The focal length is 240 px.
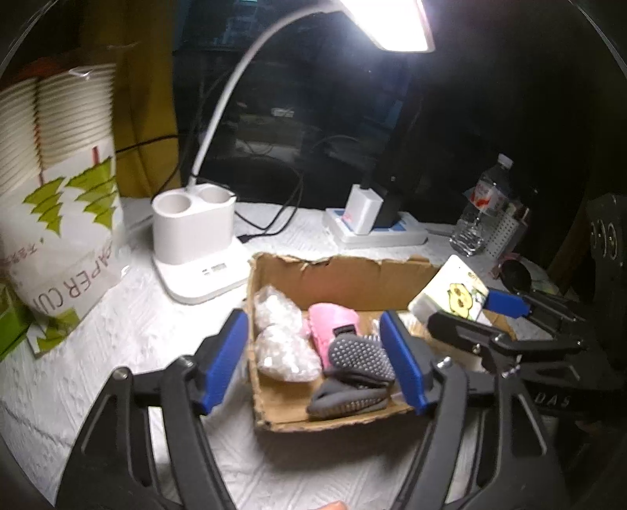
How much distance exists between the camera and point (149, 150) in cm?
24.9

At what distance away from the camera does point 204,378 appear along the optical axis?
6.8 centimetres

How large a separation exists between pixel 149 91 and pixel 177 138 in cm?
8.5

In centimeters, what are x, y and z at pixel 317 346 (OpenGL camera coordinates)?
(0.4, -7.5, -18.2)

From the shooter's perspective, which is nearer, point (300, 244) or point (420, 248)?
point (300, 244)

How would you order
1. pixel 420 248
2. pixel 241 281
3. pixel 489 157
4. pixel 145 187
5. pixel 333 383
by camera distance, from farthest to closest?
pixel 489 157
pixel 420 248
pixel 145 187
pixel 241 281
pixel 333 383

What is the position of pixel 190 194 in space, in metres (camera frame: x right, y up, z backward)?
(-0.123, 0.059, -0.215)

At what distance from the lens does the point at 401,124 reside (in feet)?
1.039

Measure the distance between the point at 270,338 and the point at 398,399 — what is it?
0.117m

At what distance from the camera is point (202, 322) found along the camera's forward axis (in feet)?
0.632

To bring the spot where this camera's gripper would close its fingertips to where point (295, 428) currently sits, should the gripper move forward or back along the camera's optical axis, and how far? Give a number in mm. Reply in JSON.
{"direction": "back", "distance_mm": 39}

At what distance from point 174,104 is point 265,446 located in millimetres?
381

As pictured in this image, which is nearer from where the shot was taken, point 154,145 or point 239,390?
point 239,390

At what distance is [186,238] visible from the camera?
20.8 centimetres

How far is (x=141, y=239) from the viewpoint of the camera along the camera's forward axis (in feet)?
0.792

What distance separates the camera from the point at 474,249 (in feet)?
1.390

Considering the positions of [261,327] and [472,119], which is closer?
[261,327]

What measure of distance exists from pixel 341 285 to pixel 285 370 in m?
0.101

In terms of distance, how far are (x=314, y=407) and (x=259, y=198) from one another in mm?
317

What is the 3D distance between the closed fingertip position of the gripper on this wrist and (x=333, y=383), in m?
0.054

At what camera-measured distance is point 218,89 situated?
24.5 cm

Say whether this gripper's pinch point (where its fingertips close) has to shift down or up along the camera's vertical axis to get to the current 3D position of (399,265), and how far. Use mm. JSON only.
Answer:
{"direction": "up", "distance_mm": 23}

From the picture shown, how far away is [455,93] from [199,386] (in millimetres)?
579

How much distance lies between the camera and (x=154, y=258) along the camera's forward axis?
217 mm

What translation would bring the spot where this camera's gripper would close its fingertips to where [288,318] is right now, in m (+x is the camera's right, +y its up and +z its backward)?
(-0.017, -0.013, -0.040)

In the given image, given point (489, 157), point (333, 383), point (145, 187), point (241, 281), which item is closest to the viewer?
point (333, 383)

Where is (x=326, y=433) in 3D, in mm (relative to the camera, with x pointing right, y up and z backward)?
(11, -137, -145)
